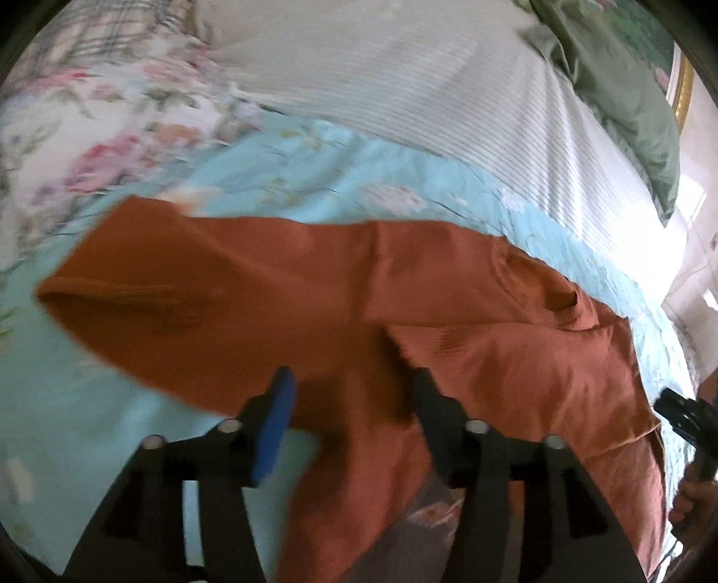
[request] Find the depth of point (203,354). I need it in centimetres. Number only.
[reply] 14.5
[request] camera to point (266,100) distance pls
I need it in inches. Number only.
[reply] 14.4
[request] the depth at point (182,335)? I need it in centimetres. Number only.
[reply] 14.6
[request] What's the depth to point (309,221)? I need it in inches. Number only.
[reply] 9.9
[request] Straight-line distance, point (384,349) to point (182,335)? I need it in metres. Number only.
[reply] 0.126
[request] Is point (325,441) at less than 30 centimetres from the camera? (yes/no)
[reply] yes
